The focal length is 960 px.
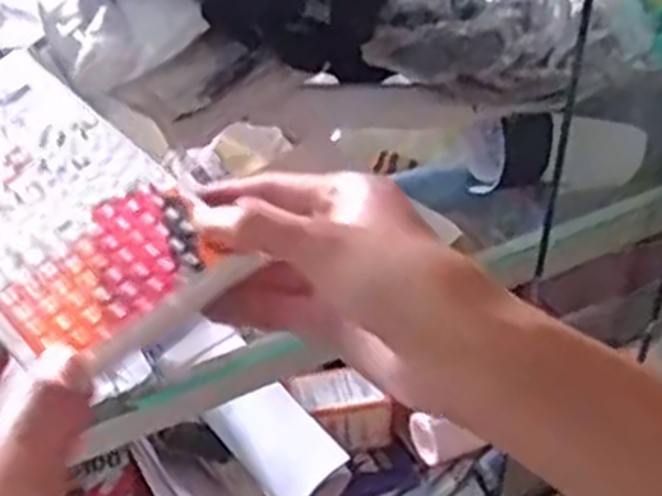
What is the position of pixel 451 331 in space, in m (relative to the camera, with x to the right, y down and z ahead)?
(0.037, 0.026, 0.300)

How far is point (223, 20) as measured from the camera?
0.508m

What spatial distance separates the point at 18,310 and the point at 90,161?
0.075 metres

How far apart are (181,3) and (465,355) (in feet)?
0.971

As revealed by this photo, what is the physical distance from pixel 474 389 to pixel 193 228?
11.4cm

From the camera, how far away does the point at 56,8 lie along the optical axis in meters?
0.533

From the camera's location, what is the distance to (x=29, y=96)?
39.9cm

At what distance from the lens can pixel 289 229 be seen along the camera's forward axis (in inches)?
12.62

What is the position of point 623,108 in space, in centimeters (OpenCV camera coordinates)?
(19.3, -9.2, 64.4)

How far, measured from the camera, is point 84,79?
50.9cm

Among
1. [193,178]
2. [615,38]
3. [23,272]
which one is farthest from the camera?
[193,178]

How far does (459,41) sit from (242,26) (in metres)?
0.114

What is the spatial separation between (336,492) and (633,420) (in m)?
0.310

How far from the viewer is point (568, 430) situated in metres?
0.301

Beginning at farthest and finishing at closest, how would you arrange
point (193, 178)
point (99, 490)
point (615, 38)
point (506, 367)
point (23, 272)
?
point (193, 178)
point (99, 490)
point (615, 38)
point (23, 272)
point (506, 367)

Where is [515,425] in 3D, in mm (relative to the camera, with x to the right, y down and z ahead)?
(58, 56, 306)

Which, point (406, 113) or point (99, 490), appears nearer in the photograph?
point (406, 113)

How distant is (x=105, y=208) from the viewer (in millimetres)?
353

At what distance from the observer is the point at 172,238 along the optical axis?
34.0 centimetres

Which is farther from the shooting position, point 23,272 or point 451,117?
point 451,117

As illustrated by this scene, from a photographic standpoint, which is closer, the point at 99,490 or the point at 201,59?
the point at 201,59

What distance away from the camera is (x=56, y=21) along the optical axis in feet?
1.743

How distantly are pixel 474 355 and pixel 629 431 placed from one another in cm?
5.2
